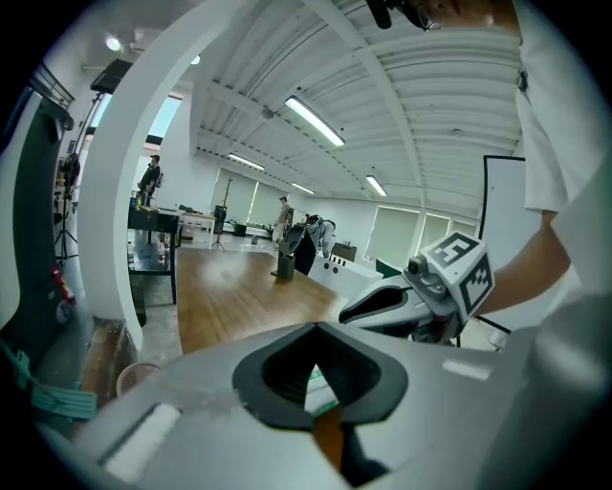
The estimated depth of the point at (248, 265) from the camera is 71.0 centimetres.
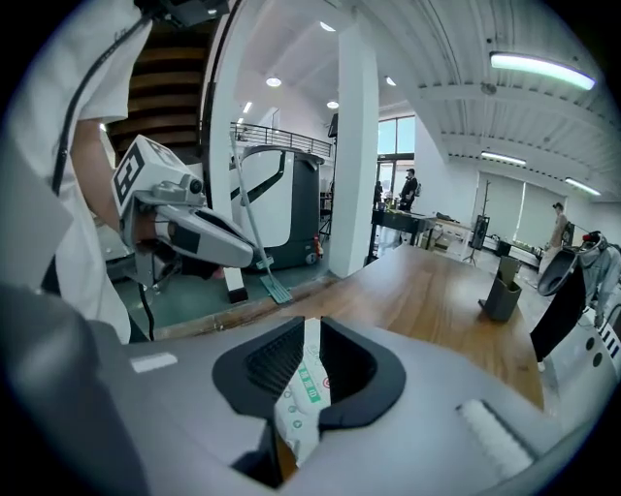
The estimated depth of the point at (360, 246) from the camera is 115.4 centimetres.
